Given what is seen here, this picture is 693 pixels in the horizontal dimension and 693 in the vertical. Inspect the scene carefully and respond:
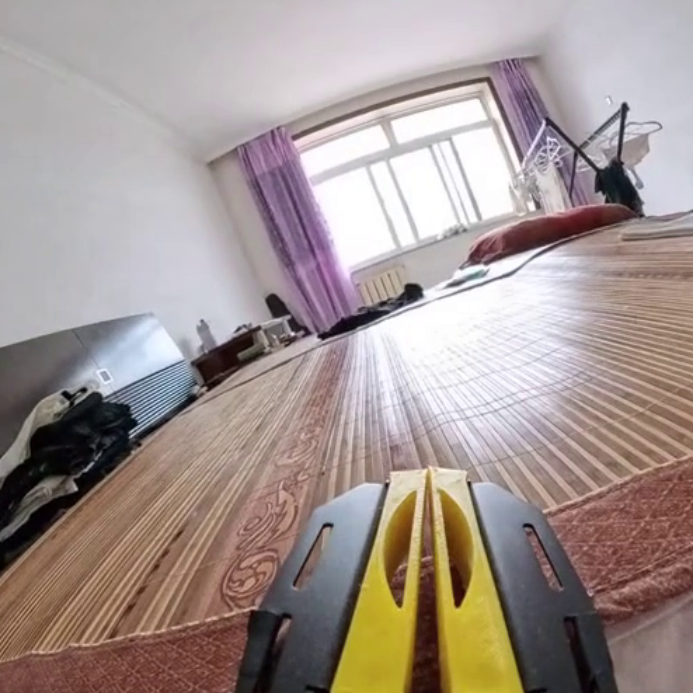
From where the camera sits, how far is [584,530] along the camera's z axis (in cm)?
13.7

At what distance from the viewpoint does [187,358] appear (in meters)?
2.776

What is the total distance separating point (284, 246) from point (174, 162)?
1.474m

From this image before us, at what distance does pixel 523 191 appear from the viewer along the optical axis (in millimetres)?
3841

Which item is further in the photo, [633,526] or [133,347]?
[133,347]

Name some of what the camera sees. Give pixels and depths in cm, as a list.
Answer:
- bamboo mat (581, 347): 35.3 cm

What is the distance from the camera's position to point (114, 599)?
26.6 centimetres

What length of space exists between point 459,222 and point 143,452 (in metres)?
4.238

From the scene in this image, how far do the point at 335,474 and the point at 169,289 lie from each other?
116.15 inches

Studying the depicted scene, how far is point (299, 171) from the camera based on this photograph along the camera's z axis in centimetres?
438.9

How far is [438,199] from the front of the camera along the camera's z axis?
14.597 feet

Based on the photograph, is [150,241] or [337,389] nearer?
[337,389]

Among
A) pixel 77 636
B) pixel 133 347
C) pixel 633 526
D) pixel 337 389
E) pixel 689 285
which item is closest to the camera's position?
pixel 633 526

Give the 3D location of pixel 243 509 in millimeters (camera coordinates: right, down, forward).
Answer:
(-98, 141, 334)

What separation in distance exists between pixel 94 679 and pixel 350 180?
15.904 feet

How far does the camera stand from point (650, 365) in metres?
0.253

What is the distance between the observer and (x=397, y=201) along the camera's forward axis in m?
4.505

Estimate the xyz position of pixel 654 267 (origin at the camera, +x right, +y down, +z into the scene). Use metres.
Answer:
(0.501, -0.173, 0.551)
